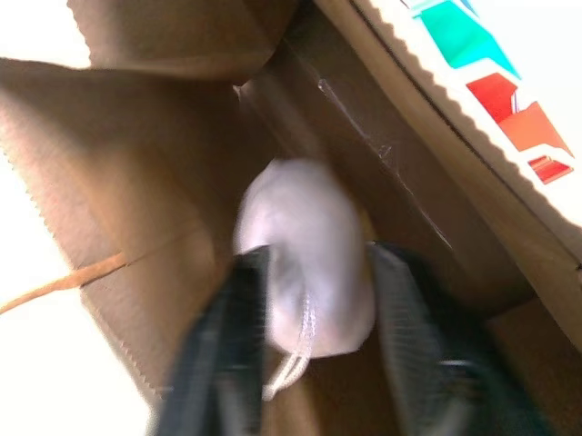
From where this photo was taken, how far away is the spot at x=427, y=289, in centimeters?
The depth is 7.3 centimeters.
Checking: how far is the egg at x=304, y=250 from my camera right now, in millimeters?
It's roughly 98 millimeters from the lens.
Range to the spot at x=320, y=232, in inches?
Roughly 4.1 inches.
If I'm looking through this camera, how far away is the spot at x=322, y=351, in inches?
It's about 3.8 inches away.
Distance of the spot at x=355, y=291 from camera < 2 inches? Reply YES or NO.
NO.
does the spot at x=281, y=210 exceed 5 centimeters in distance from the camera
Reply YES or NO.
YES.
